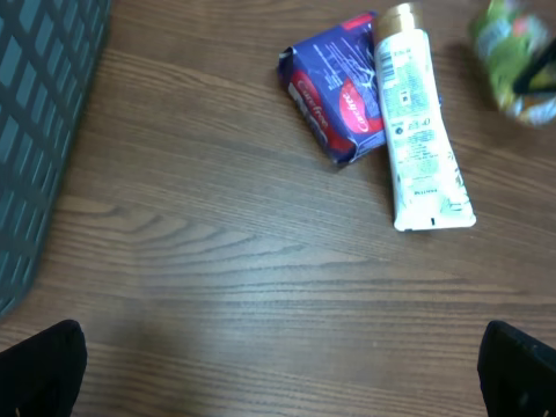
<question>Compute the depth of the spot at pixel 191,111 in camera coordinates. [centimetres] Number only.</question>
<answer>38.7</answer>
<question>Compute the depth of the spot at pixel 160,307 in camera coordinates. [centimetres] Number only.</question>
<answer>33.8</answer>
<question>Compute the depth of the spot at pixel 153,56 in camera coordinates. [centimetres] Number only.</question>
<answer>39.4</answer>
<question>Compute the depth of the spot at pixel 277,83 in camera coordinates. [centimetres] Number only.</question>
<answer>41.2</answer>
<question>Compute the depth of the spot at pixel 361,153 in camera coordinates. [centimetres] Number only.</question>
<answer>37.0</answer>
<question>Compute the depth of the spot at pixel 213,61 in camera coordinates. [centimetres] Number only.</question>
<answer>40.5</answer>
